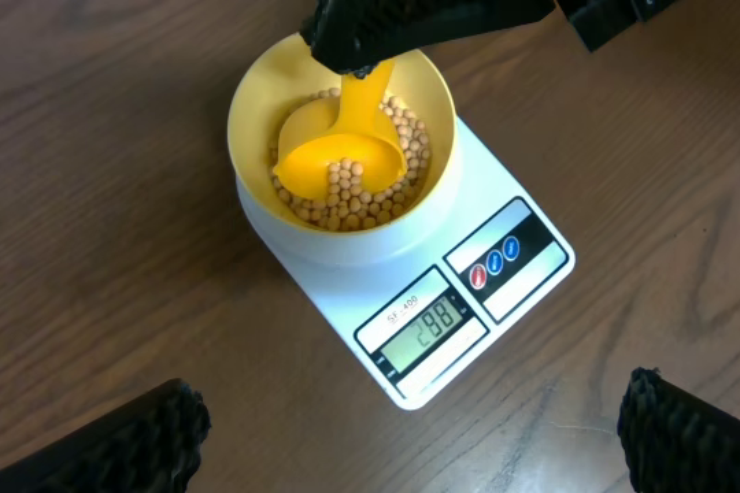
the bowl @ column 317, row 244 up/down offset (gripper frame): down 0.029 metres
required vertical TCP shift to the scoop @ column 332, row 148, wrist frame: up 0.014 metres
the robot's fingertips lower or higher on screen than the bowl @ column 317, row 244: lower
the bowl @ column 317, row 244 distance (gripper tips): 0.150 metres
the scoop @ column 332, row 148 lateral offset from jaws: left 0.044 metres
